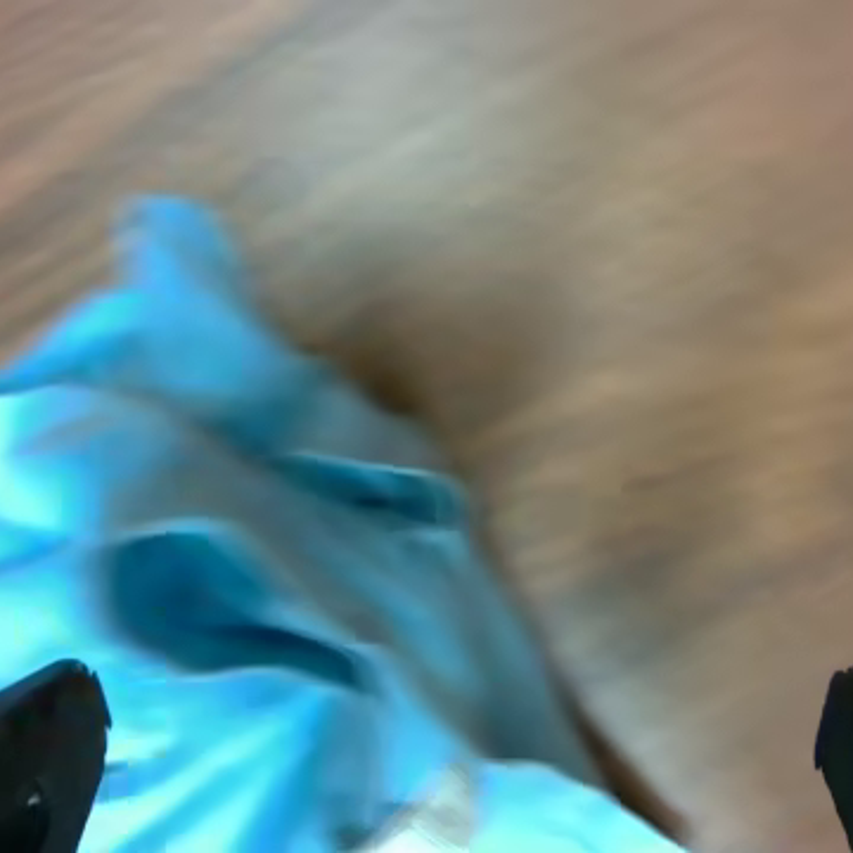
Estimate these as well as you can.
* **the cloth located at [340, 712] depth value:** 0.16 m
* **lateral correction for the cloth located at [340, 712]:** left
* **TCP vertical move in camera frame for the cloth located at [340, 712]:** down
